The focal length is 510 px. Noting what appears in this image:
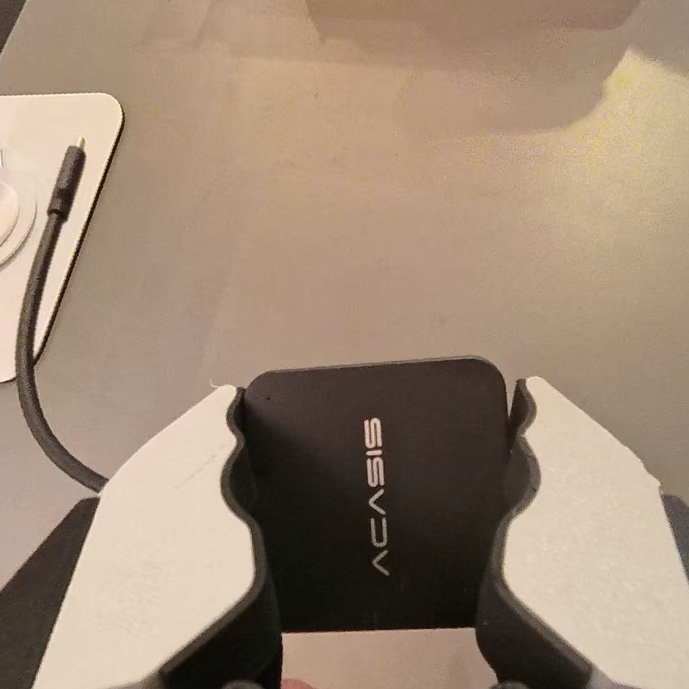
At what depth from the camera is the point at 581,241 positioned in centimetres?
26.8

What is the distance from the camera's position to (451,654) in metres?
0.21

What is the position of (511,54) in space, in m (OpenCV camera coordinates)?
(0.103, -0.167, 0.329)

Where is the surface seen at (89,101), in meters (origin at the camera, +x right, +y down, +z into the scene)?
(-0.185, -0.171, 0.428)

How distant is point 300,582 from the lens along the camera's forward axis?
107 mm

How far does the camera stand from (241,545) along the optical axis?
0.08 m

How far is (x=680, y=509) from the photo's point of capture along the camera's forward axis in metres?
0.08

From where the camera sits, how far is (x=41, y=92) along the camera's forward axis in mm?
456

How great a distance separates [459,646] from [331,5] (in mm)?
411

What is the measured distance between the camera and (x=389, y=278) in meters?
0.29

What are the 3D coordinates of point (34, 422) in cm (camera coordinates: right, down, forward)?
(-18.8, 5.3, 32.2)

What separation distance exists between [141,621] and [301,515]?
0.162 feet

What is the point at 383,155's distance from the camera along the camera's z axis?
33.0 cm

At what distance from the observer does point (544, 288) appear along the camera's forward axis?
0.868ft
